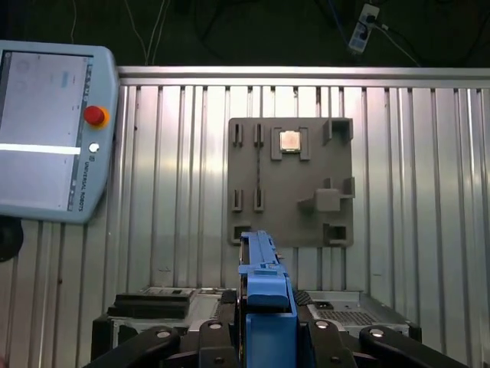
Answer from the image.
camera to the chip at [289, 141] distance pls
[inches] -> 19.8 inches.
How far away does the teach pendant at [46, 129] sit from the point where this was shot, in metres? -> 0.502 metres.
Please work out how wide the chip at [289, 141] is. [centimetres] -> 3.2 centimetres.
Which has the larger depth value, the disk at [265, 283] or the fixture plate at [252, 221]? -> The fixture plate.
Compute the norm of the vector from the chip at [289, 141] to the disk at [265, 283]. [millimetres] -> 397 millimetres.
